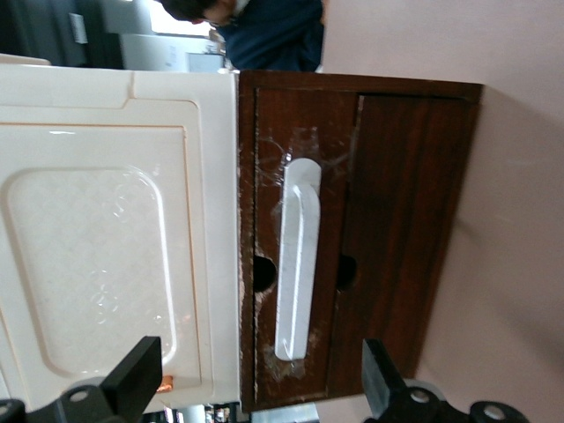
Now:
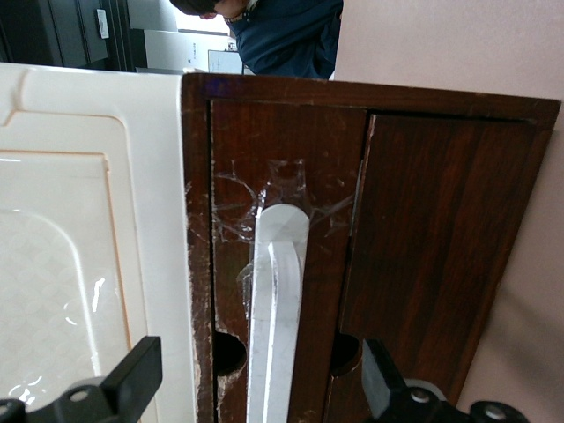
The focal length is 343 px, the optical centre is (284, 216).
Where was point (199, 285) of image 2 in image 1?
[245, 218]
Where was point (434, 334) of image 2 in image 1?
[410, 256]
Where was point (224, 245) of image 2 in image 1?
[263, 189]
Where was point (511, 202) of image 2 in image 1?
[456, 155]
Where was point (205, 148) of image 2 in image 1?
[252, 120]
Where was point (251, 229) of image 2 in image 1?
[282, 176]
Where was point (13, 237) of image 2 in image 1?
[118, 187]
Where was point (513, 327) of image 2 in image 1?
[463, 245]
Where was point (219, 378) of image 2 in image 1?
[257, 294]
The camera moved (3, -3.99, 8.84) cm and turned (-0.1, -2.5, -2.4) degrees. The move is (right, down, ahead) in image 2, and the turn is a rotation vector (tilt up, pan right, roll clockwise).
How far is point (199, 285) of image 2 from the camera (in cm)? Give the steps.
In image 1: (245, 218)
Lens distortion: small
With the camera's turn undone = (245, 218) rotated by (0.1, 2.5, 2.4) degrees = (260, 216)
Parallax in y = 216 - 285 = -69 px
Pixels from centre = 216 - 216 = 0 px
Depth = (focal length * move down - pixels from centre * move ahead) / parallax = (343 * (-3.99) - 0 * 8.84) / (-69) = (-1368.57 - 0) / (-69) = -1368.57 / (-69) = 19.8 cm
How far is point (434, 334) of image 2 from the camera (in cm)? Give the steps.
In image 1: (410, 256)
Lens distortion: small
With the camera's turn undone = (410, 256) rotated by (0.1, 2.5, 2.4) degrees = (425, 262)
Parallax in y = 262 - 334 = -72 px
Pixels from centre = 262 - 216 = 46 px
Depth = (focal length * move down - pixels from centre * move ahead) / parallax = (343 * (-3.99) - 46 * 8.84) / (-72) = (-1368.57 - 406.64) / (-72) = -1775.21 / (-72) = 24.7 cm
